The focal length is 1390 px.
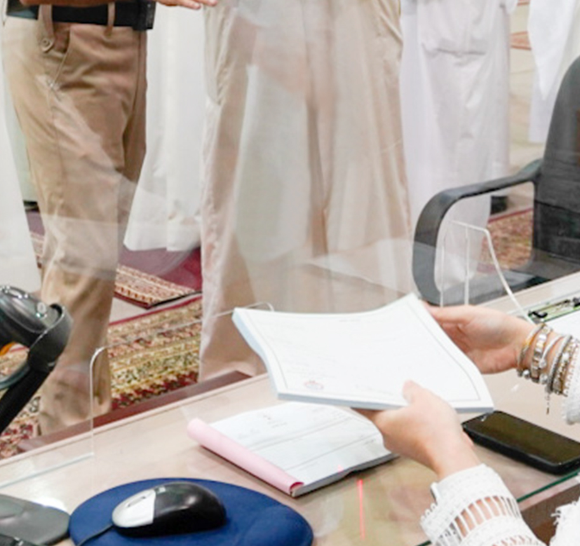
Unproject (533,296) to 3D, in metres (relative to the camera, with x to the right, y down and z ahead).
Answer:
(0.41, 0.04, 2.36)

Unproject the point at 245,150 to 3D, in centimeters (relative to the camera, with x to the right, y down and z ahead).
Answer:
(-9, -25, 280)

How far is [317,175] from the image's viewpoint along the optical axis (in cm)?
287

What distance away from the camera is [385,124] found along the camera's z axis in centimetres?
304

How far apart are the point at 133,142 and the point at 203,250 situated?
0.29 m

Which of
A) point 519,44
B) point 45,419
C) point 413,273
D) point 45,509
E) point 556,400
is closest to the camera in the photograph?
point 45,509

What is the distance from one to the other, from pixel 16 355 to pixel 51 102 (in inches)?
50.2

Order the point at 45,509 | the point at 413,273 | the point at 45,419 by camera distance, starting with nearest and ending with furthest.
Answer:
the point at 45,509 → the point at 45,419 → the point at 413,273

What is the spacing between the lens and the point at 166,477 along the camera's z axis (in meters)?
1.73

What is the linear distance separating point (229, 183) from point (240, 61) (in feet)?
0.90

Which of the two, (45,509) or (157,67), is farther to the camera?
(157,67)

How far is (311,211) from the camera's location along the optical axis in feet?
9.39

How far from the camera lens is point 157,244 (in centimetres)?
249

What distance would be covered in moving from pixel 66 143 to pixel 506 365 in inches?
35.9

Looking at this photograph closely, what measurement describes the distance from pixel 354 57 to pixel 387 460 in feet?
4.49

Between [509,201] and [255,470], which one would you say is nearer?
[255,470]

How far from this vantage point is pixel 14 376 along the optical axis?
5.05 feet

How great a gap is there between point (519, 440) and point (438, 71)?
247 cm

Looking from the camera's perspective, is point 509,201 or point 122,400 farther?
point 509,201

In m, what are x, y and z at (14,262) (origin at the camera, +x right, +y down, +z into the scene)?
(-0.46, -0.02, 2.33)

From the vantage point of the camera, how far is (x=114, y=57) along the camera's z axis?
2.33 metres

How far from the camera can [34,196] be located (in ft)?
7.71

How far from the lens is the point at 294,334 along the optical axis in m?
1.78
